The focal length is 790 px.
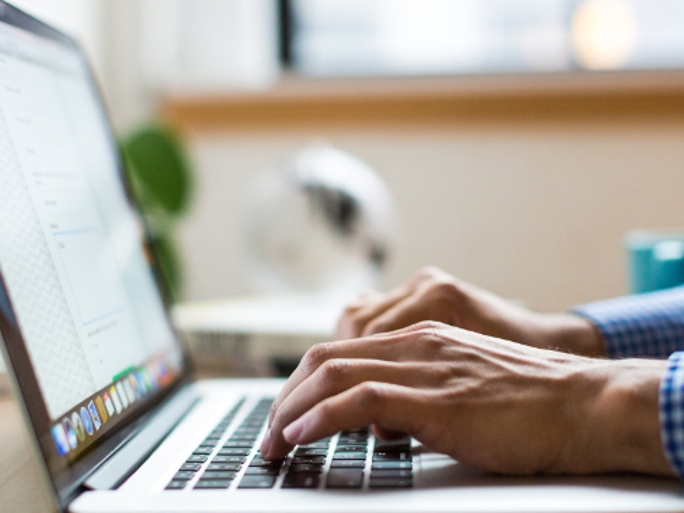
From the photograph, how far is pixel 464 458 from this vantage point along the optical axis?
1.36 ft

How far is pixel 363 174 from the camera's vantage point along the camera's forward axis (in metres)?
1.20

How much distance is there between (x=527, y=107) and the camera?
148 centimetres

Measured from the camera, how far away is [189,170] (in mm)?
1235

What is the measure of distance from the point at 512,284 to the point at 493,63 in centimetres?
48

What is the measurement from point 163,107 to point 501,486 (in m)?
1.33

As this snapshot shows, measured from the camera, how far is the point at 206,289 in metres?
1.58

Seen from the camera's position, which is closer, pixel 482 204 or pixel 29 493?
pixel 29 493

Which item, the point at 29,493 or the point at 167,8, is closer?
the point at 29,493

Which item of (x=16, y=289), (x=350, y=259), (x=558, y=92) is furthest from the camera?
(x=558, y=92)

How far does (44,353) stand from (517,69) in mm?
1341

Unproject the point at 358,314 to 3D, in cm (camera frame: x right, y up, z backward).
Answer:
(1, -5, -64)

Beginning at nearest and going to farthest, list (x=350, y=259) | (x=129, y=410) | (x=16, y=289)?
(x=16, y=289) < (x=129, y=410) < (x=350, y=259)

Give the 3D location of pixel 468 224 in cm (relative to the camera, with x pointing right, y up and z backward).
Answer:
(24, 6, -151)

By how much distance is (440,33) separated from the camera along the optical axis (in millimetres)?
1687

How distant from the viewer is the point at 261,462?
44cm

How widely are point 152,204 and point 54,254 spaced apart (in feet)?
2.35

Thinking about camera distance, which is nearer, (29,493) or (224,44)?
(29,493)

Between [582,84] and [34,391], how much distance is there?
1.28 metres

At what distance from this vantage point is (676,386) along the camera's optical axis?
1.37 ft

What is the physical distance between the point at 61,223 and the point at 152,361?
0.52 feet

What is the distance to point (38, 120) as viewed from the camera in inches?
20.9

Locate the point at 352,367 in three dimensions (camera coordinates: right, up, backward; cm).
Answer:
(1, -6, -44)
